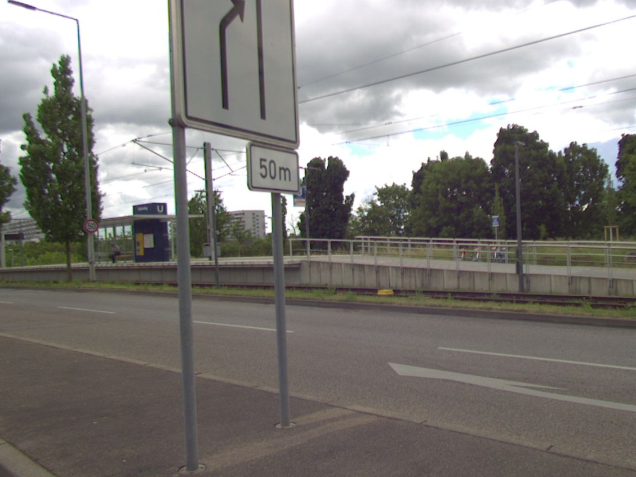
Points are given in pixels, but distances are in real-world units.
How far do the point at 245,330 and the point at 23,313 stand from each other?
7856mm

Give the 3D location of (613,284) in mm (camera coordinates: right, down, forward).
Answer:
(8552, 1289, 15466)

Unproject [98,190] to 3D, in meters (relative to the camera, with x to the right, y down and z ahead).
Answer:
(-10.29, -2.23, 27.91)

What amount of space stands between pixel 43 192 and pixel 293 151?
82.9 ft

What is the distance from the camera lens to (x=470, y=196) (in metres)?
43.1

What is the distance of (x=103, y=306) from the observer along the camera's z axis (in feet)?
54.3

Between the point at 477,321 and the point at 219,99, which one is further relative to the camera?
the point at 477,321

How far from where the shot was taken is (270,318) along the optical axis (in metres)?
12.4

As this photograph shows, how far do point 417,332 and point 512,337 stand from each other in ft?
5.31

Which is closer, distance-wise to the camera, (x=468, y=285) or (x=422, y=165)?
(x=468, y=285)

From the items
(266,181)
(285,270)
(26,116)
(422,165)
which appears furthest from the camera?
(422,165)

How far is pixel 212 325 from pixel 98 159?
65.9ft

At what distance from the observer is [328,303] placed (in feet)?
45.8

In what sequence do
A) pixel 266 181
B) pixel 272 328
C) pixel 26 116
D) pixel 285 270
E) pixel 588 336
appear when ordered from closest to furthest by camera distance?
1. pixel 266 181
2. pixel 588 336
3. pixel 272 328
4. pixel 285 270
5. pixel 26 116

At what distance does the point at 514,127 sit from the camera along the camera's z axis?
45588 millimetres

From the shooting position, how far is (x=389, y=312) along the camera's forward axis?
1253 cm

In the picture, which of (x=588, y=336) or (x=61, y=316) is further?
(x=61, y=316)

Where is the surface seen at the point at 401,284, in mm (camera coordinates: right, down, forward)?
(3137, 1652, 20708)

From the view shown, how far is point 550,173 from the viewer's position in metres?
42.3

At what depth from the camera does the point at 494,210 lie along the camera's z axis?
139 feet

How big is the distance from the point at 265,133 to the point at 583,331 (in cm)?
721

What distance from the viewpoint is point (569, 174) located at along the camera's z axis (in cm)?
4354

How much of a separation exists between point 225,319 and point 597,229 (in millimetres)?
36388
